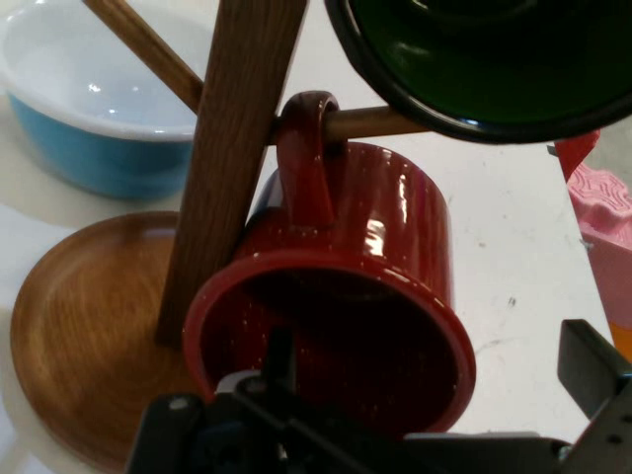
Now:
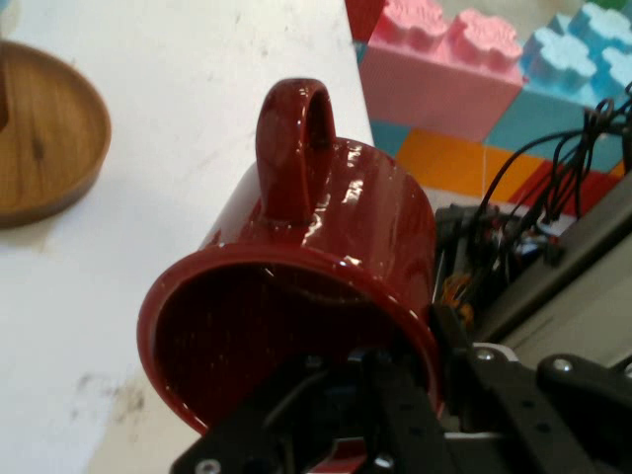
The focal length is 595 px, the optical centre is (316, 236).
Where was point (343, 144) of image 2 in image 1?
moved
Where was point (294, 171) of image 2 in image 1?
moved
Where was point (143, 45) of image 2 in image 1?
hidden
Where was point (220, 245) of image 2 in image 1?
moved
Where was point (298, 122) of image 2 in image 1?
moved
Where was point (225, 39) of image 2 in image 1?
hidden
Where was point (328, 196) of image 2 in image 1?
moved
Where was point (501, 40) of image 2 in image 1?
out of view
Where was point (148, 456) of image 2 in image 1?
out of view
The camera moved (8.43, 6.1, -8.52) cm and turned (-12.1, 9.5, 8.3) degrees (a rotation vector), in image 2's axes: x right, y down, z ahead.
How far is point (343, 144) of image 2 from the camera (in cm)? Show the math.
In image 1: it moved, so can't triangulate
Depth: about 19.3 cm
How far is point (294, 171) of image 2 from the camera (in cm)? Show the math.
In image 1: it moved, so can't triangulate
Depth: about 14.4 cm
